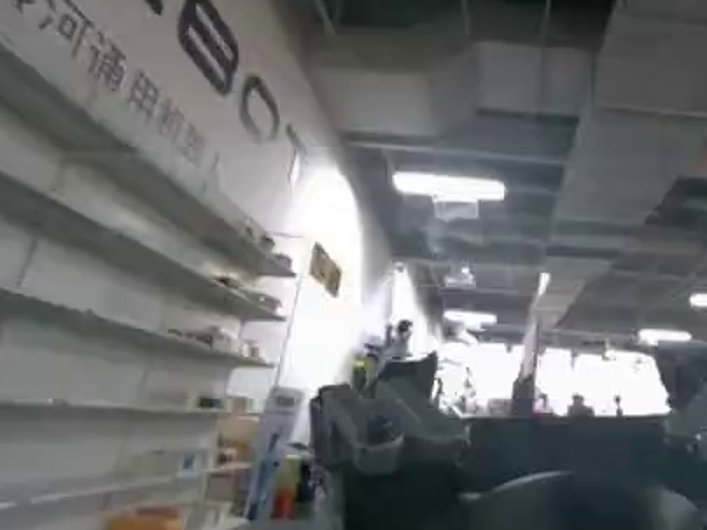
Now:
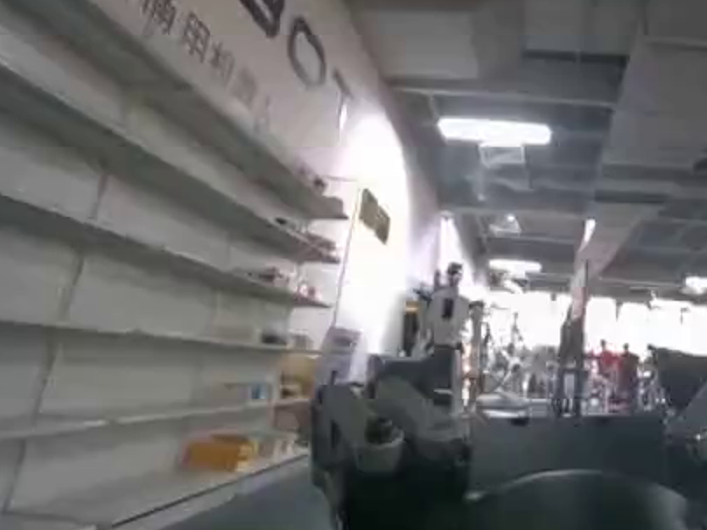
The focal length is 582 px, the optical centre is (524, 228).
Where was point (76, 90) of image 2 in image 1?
[10, 153]
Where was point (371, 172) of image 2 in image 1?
[323, 226]
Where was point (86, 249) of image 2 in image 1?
[6, 317]
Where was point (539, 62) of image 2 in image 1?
[493, 120]
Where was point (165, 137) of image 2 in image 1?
[104, 198]
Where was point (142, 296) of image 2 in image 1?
[68, 363]
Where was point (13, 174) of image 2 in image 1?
out of view
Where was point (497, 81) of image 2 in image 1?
[452, 138]
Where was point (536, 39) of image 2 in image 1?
[489, 99]
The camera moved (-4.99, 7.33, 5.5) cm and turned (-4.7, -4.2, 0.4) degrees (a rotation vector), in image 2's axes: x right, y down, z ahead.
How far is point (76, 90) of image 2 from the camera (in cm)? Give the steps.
Same point in image 1: (10, 153)
Lens distortion: too large to triangulate
Depth by eye: about 198.2 cm
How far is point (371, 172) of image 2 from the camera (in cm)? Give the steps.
Same point in image 1: (323, 226)
Lens distortion: small
Without the rotation = (323, 226) rotated by (4.7, 4.2, -0.4) degrees = (369, 180)
Parallax in y = 180 - 172 = 8 px, too small to triangulate
Depth by eye: about 560.9 cm
